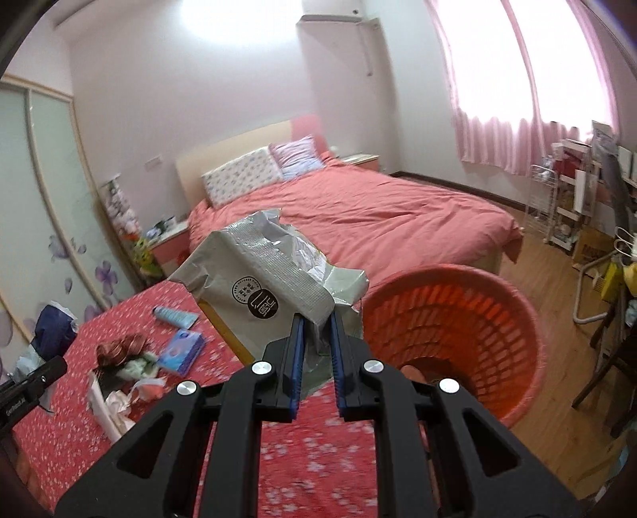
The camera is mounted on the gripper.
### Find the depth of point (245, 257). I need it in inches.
Point (245, 257) sits about 4.9 in away.

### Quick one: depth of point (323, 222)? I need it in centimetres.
117.6 cm or so.

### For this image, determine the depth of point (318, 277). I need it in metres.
I'd estimate 0.127 m.

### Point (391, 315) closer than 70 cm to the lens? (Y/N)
Y

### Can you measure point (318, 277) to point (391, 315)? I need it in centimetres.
Roughly 28.3 cm in a straight line.

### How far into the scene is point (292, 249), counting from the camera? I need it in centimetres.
Around 13.5 cm.

